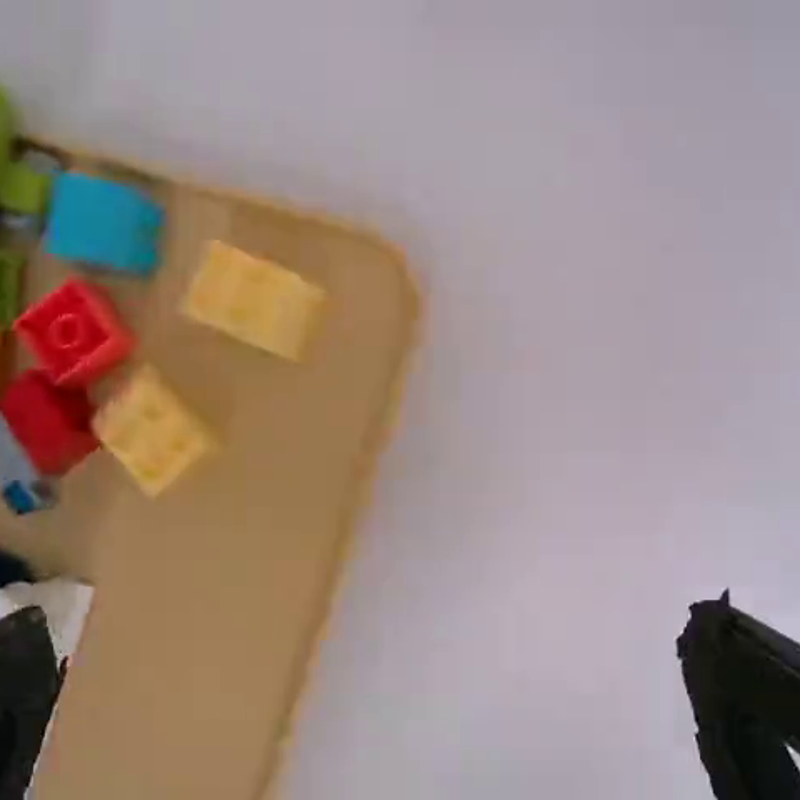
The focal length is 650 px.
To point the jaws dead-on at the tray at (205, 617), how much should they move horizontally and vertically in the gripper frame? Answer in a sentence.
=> It's 67 millimetres left and 123 millimetres down in the gripper's frame.
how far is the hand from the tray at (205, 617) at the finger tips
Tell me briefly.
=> approx 193 millimetres
